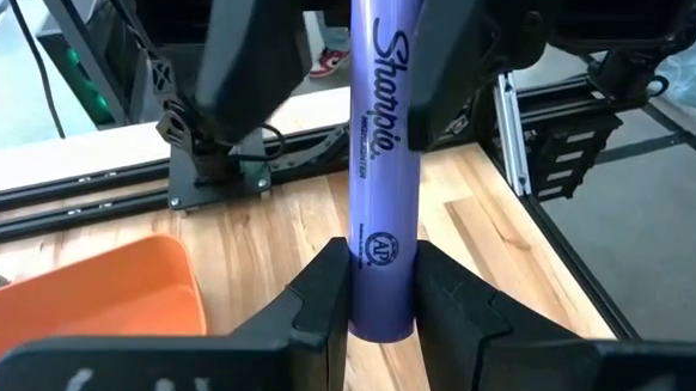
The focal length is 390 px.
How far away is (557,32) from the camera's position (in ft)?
0.413

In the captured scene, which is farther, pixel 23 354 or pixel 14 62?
pixel 14 62

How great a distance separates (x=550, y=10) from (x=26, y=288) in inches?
17.42

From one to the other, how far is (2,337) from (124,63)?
1.634 metres

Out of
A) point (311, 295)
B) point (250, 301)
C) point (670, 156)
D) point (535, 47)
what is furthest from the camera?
point (670, 156)

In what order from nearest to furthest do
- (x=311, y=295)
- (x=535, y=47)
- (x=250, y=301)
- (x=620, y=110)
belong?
(x=311, y=295)
(x=535, y=47)
(x=250, y=301)
(x=620, y=110)

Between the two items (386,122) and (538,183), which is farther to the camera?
(538,183)

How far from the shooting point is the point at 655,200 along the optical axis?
1588mm

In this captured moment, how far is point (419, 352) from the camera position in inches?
14.67

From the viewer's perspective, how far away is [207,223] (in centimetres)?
48.1

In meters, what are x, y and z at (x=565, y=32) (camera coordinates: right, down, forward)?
(0.072, -0.054, 0.126)

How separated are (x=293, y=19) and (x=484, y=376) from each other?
4.07 inches

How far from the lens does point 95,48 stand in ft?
4.592

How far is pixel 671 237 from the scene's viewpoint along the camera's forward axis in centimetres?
147.0

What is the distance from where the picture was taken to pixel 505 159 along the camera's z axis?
1.653 ft

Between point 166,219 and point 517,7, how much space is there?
477mm

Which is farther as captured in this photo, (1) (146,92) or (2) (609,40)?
(1) (146,92)

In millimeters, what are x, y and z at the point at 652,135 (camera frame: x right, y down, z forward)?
(1473, -289, 1845)

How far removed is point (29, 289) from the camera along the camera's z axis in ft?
1.145

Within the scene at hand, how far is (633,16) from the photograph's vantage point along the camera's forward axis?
125 mm

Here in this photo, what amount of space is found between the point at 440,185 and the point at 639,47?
0.388 metres

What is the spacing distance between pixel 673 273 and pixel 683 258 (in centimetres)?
9.0

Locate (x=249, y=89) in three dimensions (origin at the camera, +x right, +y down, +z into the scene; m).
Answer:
(-0.021, -0.023, 0.084)
